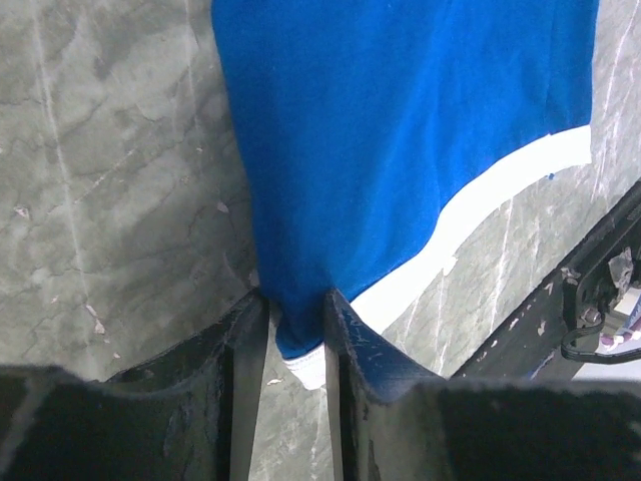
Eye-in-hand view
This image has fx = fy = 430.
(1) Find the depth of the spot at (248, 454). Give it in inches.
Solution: 4 in or so.
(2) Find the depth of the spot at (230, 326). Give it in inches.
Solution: 4 in or so.
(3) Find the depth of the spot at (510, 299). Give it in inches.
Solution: 10 in or so.
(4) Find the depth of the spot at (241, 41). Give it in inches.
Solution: 5 in or so.
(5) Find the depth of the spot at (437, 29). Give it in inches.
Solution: 6 in or so.
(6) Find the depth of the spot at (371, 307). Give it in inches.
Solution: 7 in or so.
